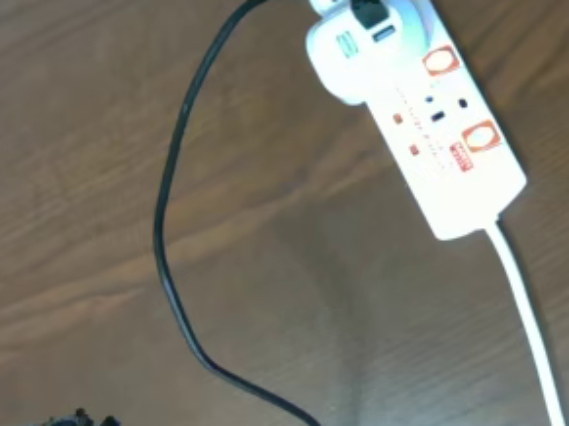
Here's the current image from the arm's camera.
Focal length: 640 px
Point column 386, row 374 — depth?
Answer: Estimated at 40.4 centimetres.
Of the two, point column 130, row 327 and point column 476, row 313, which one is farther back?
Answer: point column 130, row 327
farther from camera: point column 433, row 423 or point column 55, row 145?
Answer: Point column 55, row 145 is farther.
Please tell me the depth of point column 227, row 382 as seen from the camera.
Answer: Maybe 43.8 centimetres.
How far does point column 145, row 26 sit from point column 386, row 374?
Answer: Looks like 29.7 centimetres.
